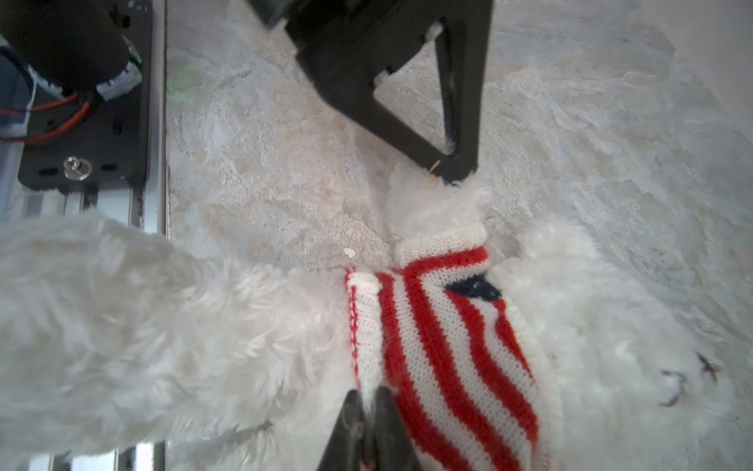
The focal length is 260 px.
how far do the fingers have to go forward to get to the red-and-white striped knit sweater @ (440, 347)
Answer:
0.018 m.
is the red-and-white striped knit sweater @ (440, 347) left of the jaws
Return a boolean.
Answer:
False
